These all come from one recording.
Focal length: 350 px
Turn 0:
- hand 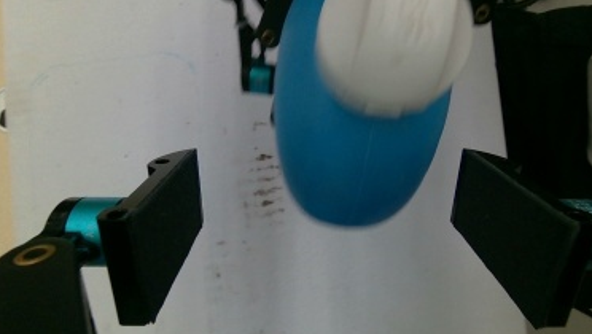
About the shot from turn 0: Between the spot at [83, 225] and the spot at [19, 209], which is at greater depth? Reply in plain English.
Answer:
The spot at [19, 209], I'd say.
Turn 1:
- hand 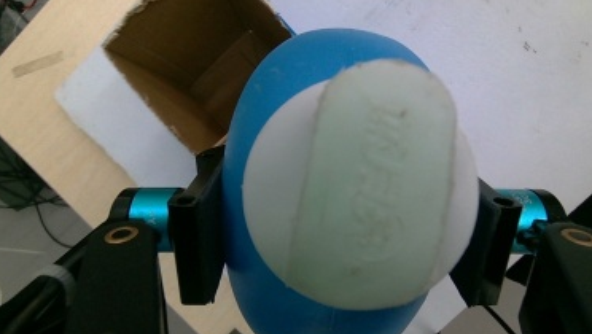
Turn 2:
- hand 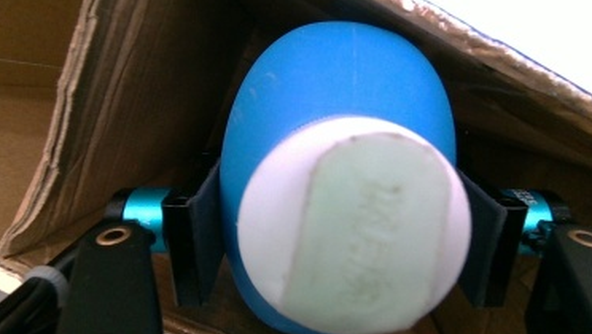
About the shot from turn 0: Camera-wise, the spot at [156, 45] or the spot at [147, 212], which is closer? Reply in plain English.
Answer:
The spot at [147, 212], it seems.
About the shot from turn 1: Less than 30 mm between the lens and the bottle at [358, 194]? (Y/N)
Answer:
N.
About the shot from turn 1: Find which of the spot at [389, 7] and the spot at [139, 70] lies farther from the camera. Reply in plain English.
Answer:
Looks like the spot at [389, 7].
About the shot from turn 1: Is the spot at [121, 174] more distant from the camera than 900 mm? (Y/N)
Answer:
N.
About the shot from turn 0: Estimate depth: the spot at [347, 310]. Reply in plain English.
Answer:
338 mm from the camera.
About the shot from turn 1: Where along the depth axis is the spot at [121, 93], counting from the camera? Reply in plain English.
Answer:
Maybe 393 mm.
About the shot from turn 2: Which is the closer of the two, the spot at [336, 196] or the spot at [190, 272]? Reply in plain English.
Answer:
Pretty sure it's the spot at [336, 196].
